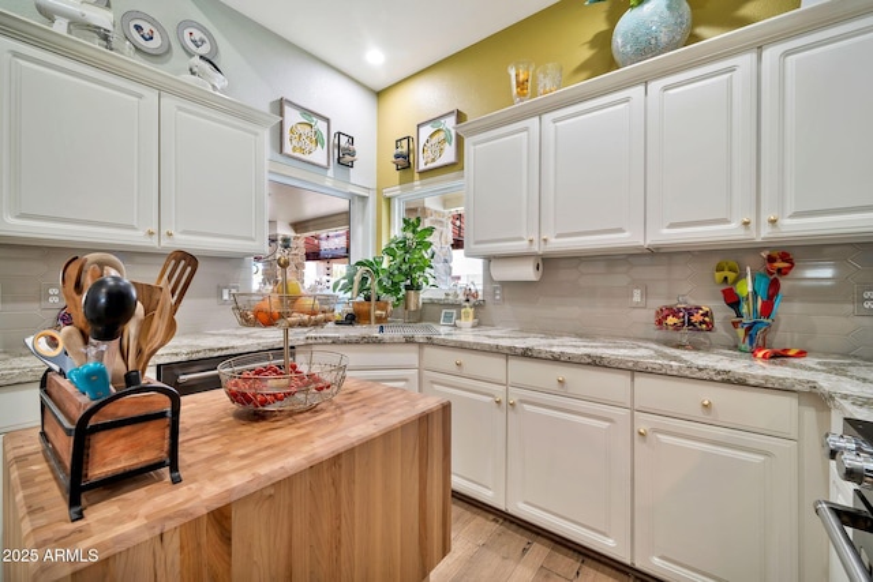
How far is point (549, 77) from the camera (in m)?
2.205
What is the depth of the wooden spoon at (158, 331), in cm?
61.7
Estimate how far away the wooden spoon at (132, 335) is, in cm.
60.0
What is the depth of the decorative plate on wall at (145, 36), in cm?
210.0
